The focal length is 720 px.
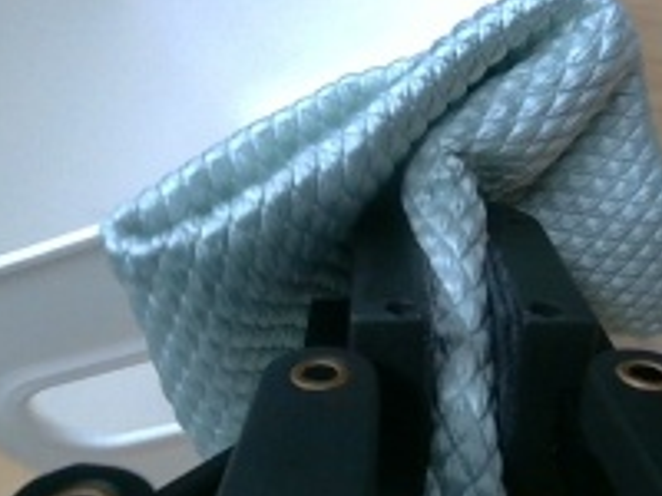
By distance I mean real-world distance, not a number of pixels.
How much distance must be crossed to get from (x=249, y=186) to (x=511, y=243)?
35mm

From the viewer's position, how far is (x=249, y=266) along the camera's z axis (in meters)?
0.096

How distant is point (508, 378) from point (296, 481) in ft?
0.100

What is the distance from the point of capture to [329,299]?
0.097 metres

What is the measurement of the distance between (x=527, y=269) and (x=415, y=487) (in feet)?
0.092

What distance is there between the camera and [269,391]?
0.070 meters

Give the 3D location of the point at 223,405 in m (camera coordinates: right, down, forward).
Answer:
(-0.016, 0.024, 0.111)

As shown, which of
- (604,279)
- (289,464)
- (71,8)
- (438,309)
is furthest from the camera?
(71,8)

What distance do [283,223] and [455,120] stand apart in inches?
1.06

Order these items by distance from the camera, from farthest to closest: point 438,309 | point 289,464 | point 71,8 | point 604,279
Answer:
point 71,8 > point 604,279 > point 438,309 > point 289,464

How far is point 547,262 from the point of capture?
86 millimetres

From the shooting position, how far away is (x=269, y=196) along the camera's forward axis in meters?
0.093

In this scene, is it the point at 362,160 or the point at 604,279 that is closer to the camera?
the point at 362,160

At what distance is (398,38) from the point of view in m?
0.325

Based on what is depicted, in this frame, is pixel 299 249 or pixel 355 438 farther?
pixel 299 249

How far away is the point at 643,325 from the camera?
0.410 feet

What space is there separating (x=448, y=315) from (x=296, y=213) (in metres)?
0.024

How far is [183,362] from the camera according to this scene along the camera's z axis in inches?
4.04

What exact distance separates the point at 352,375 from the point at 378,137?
3.4cm

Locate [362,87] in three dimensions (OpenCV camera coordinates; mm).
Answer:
(4, -22, 96)

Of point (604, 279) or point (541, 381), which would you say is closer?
point (541, 381)

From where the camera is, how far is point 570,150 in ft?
0.345

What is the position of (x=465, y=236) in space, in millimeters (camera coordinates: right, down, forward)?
(17, -1, 90)
